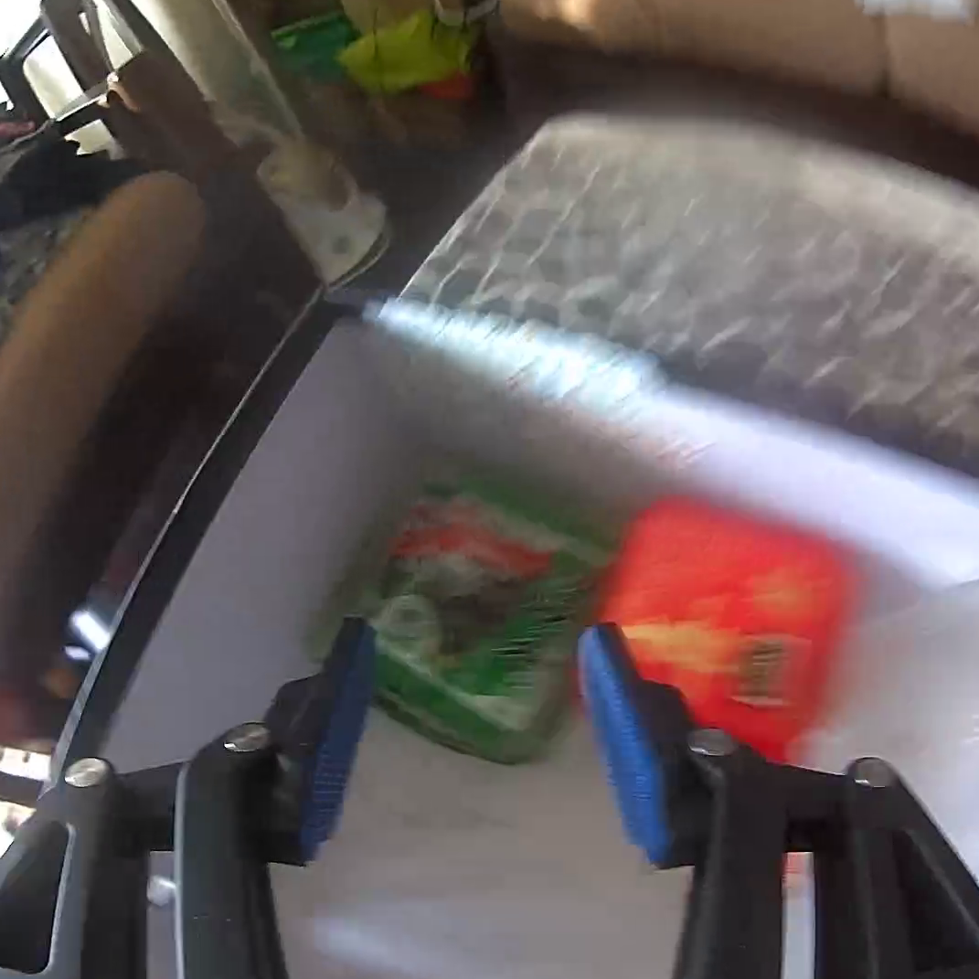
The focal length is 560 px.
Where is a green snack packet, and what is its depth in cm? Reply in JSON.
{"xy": [480, 611], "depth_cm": 20.0}
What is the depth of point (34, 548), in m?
0.505
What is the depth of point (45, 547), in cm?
51.9
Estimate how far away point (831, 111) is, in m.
0.560
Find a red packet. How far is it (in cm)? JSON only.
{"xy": [737, 621], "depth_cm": 14.4}
